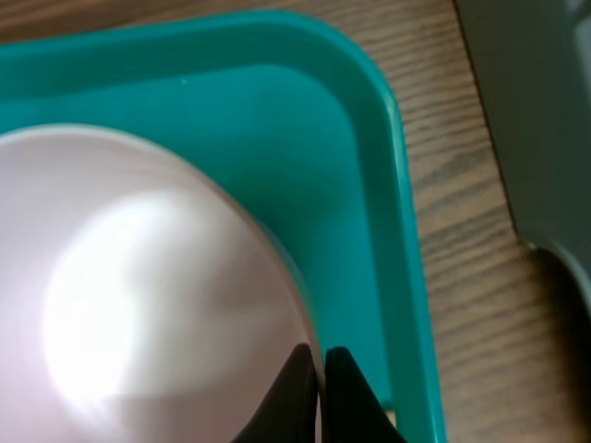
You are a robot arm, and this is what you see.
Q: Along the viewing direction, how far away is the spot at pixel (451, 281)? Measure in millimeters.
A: 159
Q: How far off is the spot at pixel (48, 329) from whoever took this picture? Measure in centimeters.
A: 13.0
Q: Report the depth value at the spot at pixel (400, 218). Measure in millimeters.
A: 142
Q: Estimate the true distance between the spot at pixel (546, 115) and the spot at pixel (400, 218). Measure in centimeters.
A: 5.7
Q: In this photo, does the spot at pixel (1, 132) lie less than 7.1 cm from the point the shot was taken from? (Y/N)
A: N
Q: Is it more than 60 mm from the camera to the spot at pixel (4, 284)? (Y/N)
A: Y
